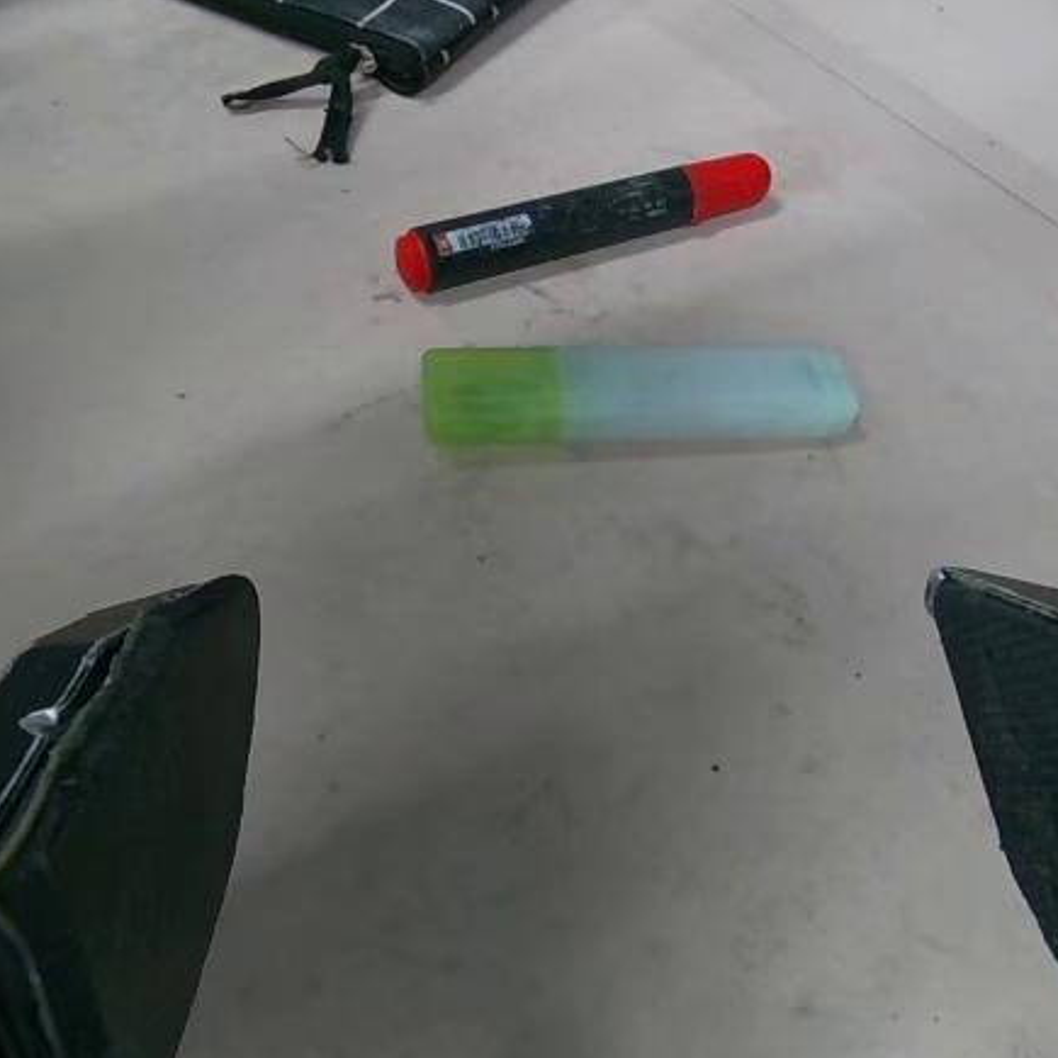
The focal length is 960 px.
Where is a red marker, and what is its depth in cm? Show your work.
Position in the image: (443, 256)
Edge pixels: (577, 191), (590, 248)
Size in pixels = √((590 − 577)² + (248 − 191)²) = 58 px
Real size ≈ 1.6 cm
Depth = focal length × real size / size in pixels = 960 × 1.6 / 58 = 26.5 cm
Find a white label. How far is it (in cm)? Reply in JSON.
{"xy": [492, 234], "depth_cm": 25.9}
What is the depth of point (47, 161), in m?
0.286
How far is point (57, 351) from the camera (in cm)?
24.1
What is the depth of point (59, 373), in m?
0.237
